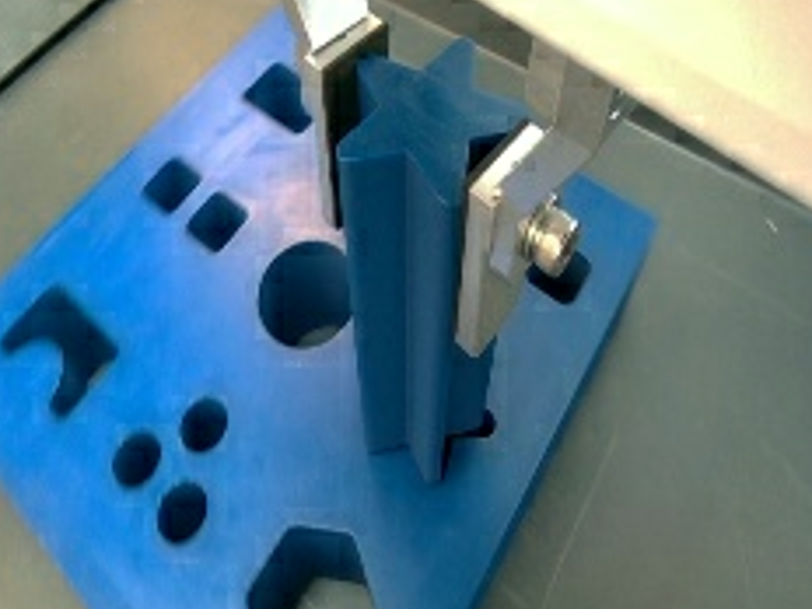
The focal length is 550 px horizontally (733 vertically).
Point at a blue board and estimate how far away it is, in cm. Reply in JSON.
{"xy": [141, 386], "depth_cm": 22.0}
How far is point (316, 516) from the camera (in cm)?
19.3
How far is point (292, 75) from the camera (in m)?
0.298
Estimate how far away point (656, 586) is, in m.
0.224
